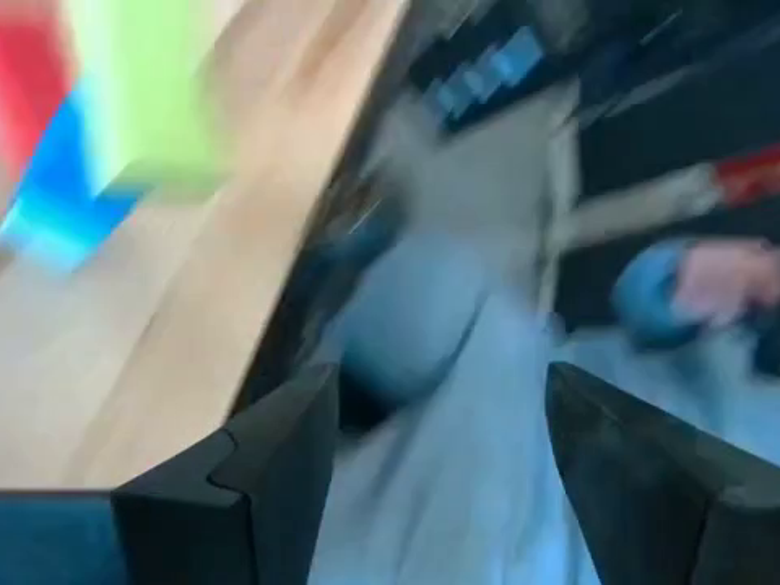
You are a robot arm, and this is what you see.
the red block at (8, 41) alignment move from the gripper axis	left: 160 millimetres / up: 79 millimetres
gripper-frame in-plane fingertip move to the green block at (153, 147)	left: 74 millimetres / up: 45 millimetres
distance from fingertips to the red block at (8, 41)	217 millimetres
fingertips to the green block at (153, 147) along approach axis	44 millimetres
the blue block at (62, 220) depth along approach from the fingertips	85 millimetres
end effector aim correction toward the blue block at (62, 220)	left: 129 millimetres / up: 18 millimetres
